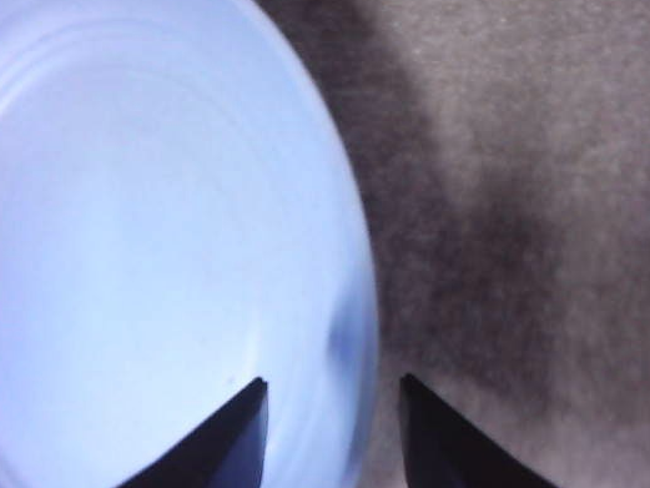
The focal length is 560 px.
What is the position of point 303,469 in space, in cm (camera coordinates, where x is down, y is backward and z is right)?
(5.6, -13.9, -0.5)

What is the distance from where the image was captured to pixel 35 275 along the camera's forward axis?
182mm

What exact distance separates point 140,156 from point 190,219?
0.03 m

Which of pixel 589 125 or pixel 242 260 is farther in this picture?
pixel 242 260

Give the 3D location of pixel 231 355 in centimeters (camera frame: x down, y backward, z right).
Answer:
(3.0, -15.1, -2.5)

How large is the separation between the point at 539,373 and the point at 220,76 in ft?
0.35

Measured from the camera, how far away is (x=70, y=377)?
0.577 feet

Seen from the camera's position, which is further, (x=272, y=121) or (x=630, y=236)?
(x=272, y=121)

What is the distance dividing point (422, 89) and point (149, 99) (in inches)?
3.07

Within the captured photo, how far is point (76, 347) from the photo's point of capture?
175 mm

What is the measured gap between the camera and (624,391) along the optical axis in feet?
0.37

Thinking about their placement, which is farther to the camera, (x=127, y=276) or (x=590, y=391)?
(x=127, y=276)

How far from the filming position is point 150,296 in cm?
16.3

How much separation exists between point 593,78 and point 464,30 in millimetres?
29

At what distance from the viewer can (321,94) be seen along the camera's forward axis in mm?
142

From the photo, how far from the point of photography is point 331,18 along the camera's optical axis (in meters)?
0.14

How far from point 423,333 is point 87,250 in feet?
0.35

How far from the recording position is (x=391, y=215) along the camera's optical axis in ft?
0.44

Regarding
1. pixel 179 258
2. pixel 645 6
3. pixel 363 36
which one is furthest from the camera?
pixel 179 258

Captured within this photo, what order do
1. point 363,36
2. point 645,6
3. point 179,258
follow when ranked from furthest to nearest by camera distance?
1. point 179,258
2. point 363,36
3. point 645,6

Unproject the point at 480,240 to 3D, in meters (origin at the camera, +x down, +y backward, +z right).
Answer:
(-0.001, -0.126, 0.035)

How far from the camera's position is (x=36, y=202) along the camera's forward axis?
18.1 cm
